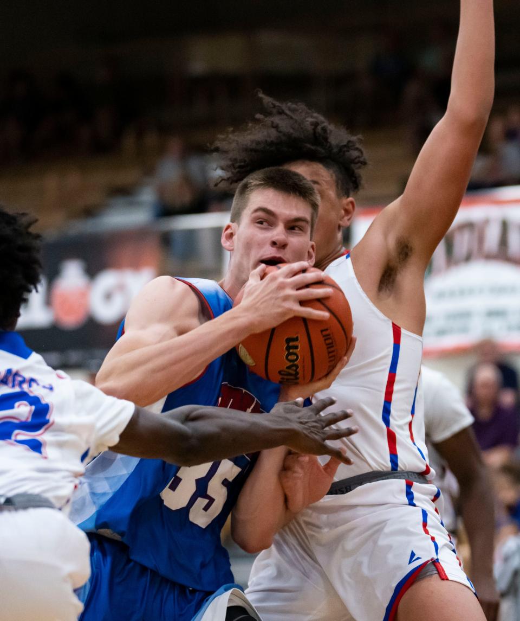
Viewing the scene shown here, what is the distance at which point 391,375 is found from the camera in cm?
359

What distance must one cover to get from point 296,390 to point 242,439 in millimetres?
473

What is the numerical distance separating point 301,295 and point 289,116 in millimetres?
1313

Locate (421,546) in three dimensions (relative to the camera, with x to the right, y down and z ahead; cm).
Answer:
(57, 83, 340)

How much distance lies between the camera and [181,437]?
2.88 metres

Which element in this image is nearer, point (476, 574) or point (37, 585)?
point (37, 585)

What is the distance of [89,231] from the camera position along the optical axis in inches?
500

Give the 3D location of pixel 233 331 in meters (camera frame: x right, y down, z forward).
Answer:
(-0.09, 0.07, 3.17)

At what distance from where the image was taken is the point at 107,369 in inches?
127

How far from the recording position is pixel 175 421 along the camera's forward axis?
292 cm

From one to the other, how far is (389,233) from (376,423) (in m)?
0.72

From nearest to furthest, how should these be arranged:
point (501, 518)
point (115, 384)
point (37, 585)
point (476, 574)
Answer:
point (37, 585)
point (115, 384)
point (476, 574)
point (501, 518)

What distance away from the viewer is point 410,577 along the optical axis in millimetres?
3348

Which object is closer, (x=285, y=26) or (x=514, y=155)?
(x=514, y=155)

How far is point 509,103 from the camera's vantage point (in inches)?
558

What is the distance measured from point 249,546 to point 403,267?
1.21m

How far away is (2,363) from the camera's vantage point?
2.67m

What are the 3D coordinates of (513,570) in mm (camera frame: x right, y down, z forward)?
(1719, 1757, 6551)

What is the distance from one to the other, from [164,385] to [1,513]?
80 centimetres

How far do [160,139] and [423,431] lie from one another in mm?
14079

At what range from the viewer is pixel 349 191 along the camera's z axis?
422 cm

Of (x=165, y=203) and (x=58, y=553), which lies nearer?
(x=58, y=553)

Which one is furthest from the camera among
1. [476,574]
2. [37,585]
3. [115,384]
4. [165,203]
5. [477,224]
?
[165,203]
